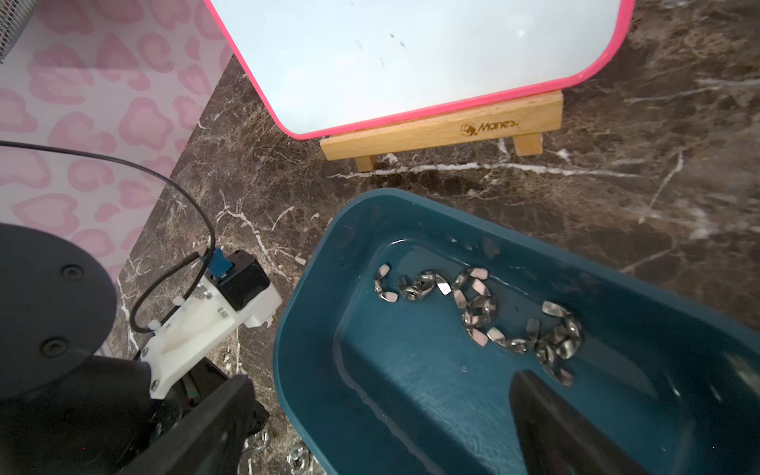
Must the jaws be moved left so they line up with the wing nuts seen at (x=477, y=312)?
no
Suppose you drive the end effector forward by 7 centimeters. Would you still come up short of the wing nuts seen at (x=477, y=312)?
yes
